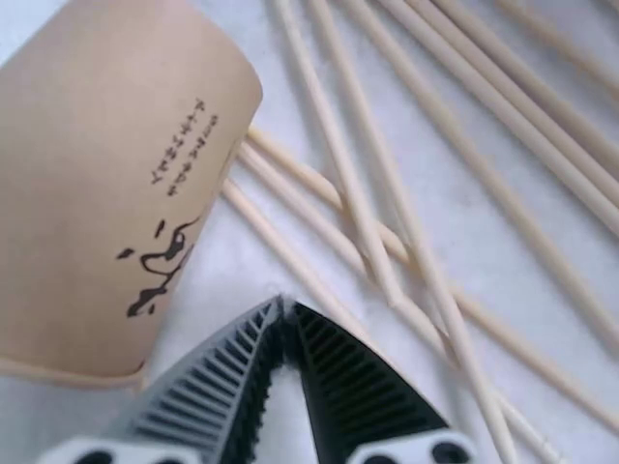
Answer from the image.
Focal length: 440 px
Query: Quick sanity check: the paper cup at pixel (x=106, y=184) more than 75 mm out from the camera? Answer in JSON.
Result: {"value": true}
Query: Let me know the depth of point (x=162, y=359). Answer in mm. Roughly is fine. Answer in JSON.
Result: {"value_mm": 138}
